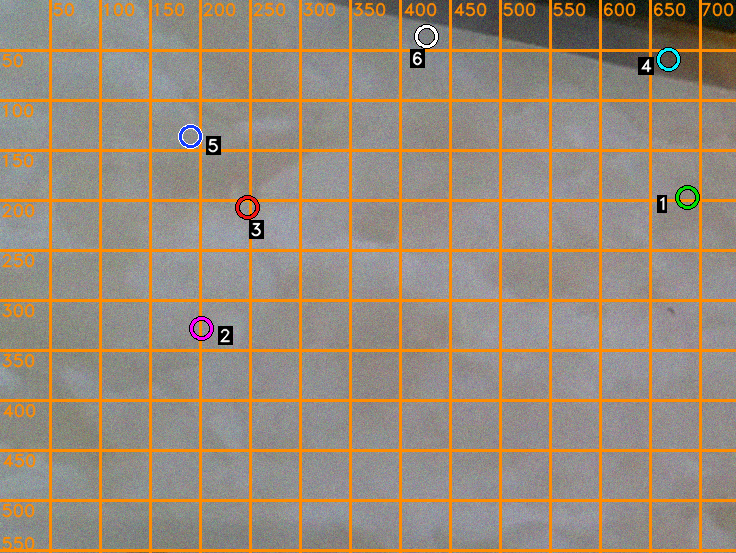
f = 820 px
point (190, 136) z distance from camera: 20.3 centimetres
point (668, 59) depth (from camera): 25.6 centimetres
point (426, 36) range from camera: 23.6 centimetres
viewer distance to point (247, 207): 19.8 centimetres
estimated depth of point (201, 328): 18.2 centimetres
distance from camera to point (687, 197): 23.2 centimetres
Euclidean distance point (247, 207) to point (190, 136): 2.3 centimetres
